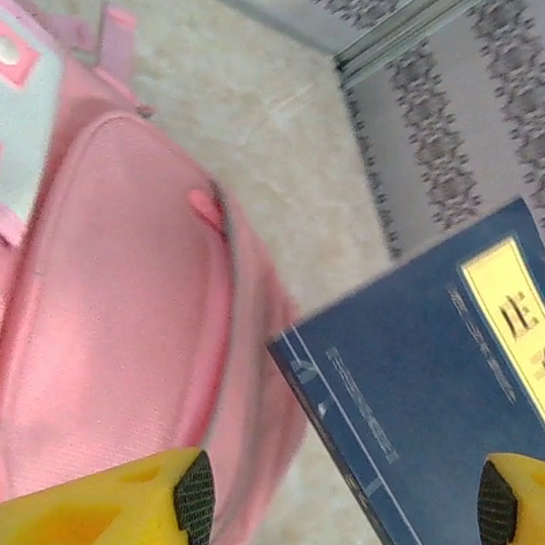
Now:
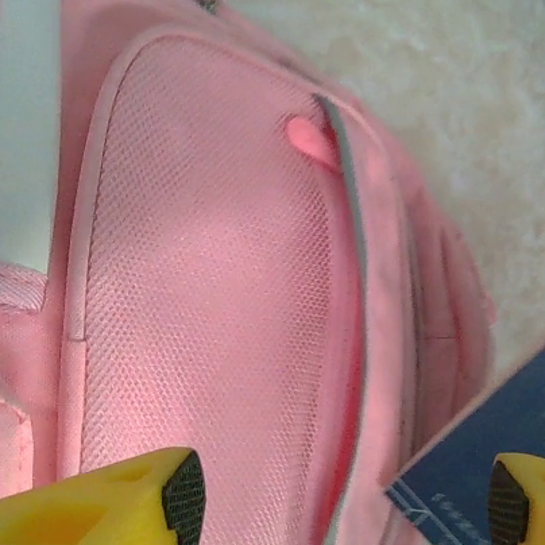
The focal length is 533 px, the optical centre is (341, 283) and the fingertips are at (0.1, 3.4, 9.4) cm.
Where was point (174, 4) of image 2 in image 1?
[125, 107]
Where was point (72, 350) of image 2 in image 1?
[32, 278]
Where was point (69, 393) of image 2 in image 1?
[25, 302]
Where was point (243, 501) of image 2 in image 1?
[128, 421]
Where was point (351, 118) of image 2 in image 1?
[232, 202]
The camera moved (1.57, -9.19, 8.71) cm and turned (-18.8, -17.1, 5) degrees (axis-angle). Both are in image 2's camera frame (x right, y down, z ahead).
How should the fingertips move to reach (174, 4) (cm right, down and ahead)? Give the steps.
In image 1: (125, 107)
Lens distortion: small
Without the rotation = (125, 107) rotated by (18.8, 17.1, -5) degrees = (251, -78)
Parallax in y = -78 - 4 = -82 px
Pixels from centre = -78 - 283 = -361 px
Depth = (focal length * move down - pixels from centre * move ahead) / parallax = (533 * (-9.19) - (-361) * 8.71) / (-82) = (-4898.27 - (-3144.31)) / (-82) = -1753.96 / (-82) = 21.4 cm
Right of the camera ≈ -6.8 cm
Down from the camera ≈ -11.3 cm
Offset = (right, down, depth) - fingertips = (-6.8, -11.3, 21.4) - (0.1, 3.4, 9.4) = (-6.9, -14.7, 12.0) cm
Between the fingers? no
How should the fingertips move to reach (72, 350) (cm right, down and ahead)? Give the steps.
In image 1: (32, 278)
Lens distortion: small
Without the rotation = (32, 278) rotated by (18.8, 17.1, -5) degrees = (203, 126)
Parallax in y = 126 - 350 = -224 px
Pixels from centre = 126 - 283 = -157 px
Depth = (focal length * move down - pixels from centre * move ahead) / parallax = (533 * (-9.19) - (-157) * 8.71) / (-224) = (-4898.27 - (-1367.47)) / (-224) = -3530.8 / (-224) = 15.8 cm
Right of the camera = (x - centre x) * depth / focal length = (72 - 341) * 15.8 / 533 = -8.0 cm
Down from the camera = (y - centre y) * depth / focal length = (350 - 283) * 15.8 / 533 = 2.0 cm
Offset = (right, down, depth) - fingertips = (-8.0, 2.0, 15.8) - (0.1, 3.4, 9.4) = (-8.1, -1.4, 6.4) cm
Between the fingers? no
